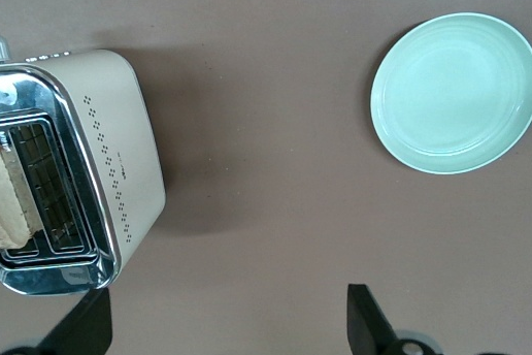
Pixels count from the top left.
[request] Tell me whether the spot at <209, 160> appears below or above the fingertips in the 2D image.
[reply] above
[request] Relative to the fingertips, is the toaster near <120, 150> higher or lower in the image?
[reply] higher
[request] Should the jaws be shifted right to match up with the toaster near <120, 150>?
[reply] no
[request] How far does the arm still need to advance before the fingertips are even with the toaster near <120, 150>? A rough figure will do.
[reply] approx. 0.28 metres
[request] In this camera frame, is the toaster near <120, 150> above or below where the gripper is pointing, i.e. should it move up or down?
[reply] up
